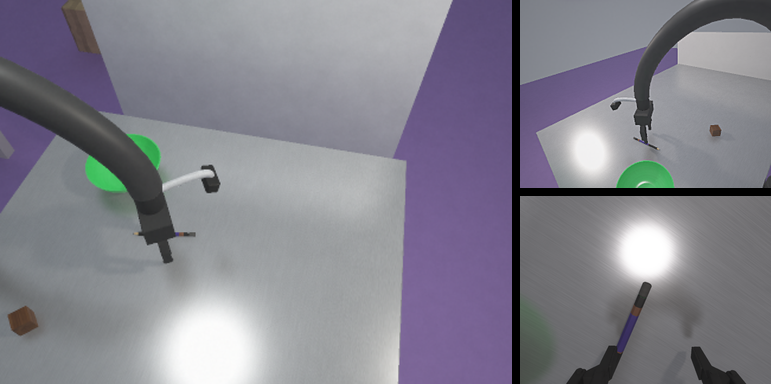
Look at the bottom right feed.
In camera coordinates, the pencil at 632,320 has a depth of 16.9 cm.
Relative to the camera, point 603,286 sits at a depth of 16.8 cm.
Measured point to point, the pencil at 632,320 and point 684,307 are 5.2 cm apart.
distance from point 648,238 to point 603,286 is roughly 6.2 cm
